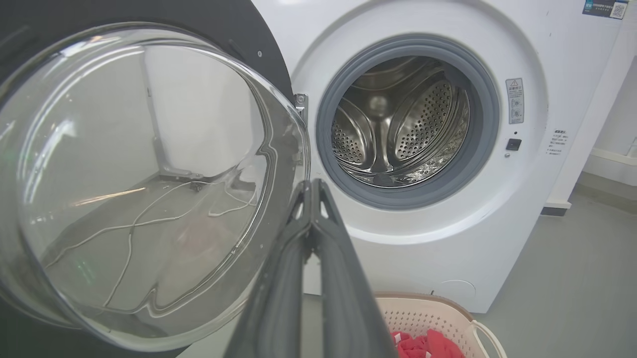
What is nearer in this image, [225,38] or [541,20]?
[225,38]

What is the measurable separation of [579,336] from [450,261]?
0.45 metres

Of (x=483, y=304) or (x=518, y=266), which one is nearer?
(x=483, y=304)

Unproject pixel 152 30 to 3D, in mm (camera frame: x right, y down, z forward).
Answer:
(-142, -122, 204)

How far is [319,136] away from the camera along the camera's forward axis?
0.50 meters

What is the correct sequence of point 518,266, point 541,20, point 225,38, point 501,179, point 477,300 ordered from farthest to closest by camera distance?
1. point 518,266
2. point 477,300
3. point 501,179
4. point 541,20
5. point 225,38

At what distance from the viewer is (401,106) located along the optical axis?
32.41 inches

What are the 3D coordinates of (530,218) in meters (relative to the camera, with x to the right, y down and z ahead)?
(0.450, 0.098, 0.497)

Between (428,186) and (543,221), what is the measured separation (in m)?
0.97

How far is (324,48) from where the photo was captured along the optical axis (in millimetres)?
434

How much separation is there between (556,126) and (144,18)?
615 millimetres

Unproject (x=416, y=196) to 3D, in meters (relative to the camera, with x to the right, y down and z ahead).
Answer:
(0.218, 0.053, 0.532)

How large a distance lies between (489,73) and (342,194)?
0.36 m

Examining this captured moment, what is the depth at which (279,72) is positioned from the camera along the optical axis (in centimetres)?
36.1

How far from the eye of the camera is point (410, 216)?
548mm

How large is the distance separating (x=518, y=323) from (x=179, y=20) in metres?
0.97

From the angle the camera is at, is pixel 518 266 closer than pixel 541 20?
No

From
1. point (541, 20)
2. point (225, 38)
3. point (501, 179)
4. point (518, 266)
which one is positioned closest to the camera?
point (225, 38)

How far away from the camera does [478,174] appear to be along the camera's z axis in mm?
493

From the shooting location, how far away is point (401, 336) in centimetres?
51.9

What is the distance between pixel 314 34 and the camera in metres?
0.41

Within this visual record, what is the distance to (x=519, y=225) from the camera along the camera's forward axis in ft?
1.66

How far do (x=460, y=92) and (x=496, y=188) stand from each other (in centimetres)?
21.3
